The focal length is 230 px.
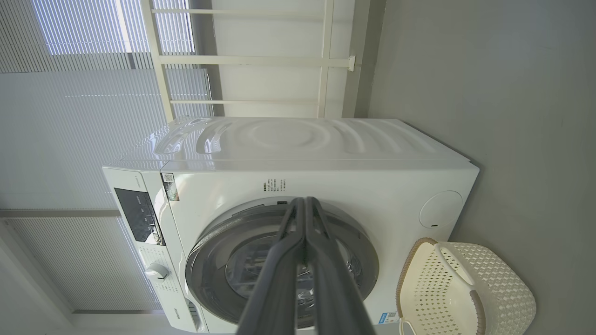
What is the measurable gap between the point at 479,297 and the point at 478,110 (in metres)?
0.385

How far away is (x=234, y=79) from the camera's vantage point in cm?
111.8

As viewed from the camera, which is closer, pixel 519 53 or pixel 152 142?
pixel 519 53

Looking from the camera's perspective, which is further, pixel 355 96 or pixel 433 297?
pixel 355 96

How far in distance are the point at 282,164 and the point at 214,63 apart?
32.28 inches

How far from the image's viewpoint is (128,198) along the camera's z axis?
0.461 m

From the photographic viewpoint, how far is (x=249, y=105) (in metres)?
1.190

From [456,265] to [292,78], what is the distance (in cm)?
99.4

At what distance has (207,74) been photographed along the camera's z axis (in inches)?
43.37

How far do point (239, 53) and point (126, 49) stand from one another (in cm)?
54.8

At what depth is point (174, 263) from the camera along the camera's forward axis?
540 mm

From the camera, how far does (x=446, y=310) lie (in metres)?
0.566

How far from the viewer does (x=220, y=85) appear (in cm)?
112.8

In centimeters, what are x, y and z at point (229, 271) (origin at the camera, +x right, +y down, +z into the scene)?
(-16.2, 25.7, 55.7)

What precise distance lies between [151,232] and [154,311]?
82.53 inches

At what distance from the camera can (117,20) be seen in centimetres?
101.8

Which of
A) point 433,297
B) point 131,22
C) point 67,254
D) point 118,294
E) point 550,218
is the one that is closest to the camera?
point 550,218

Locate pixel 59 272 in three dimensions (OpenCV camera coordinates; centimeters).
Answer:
(-187.8, 84.3, 172.5)

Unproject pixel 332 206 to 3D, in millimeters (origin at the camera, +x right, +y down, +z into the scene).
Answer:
(73, 82, 467)

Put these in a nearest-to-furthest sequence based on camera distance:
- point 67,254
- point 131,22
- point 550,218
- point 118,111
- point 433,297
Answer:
point 550,218 < point 433,297 < point 131,22 < point 118,111 < point 67,254

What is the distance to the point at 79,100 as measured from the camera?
1162 millimetres

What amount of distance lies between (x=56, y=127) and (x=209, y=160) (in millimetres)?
1392

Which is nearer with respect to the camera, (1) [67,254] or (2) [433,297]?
(2) [433,297]
